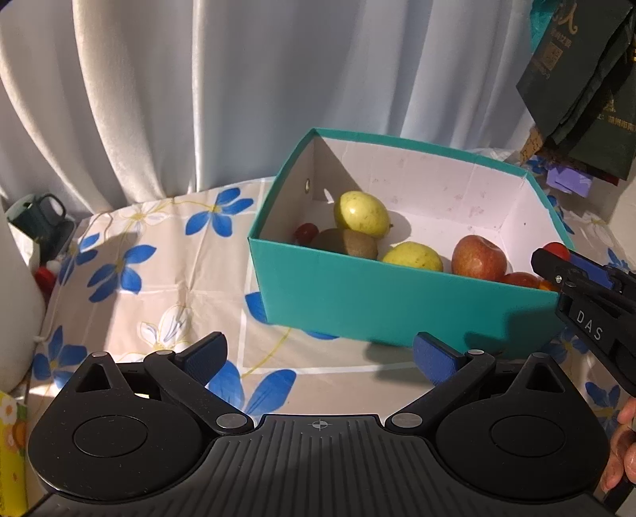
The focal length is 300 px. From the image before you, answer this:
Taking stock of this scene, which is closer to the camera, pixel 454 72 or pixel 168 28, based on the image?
pixel 168 28

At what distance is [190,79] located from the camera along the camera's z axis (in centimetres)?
29.6

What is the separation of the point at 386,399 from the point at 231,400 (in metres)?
0.13

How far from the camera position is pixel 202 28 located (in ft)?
0.78

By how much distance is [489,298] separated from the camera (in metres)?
0.19

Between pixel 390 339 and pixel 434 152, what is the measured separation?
22.5cm

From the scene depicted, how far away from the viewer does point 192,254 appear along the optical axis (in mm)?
337

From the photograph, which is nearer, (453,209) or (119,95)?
(119,95)

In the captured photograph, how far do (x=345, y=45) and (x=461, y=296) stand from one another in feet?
1.20

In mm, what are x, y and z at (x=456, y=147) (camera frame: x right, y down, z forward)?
(274, -229, 514)

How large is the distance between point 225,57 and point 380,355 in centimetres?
37.4

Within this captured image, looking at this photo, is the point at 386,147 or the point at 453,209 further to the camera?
the point at 453,209

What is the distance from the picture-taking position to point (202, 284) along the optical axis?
12.12 inches

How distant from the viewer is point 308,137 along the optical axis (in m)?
0.32

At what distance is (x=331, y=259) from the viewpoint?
195 millimetres

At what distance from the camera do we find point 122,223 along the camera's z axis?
14.76 inches

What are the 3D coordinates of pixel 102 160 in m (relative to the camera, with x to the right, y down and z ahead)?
(-0.325, -0.153, 0.341)
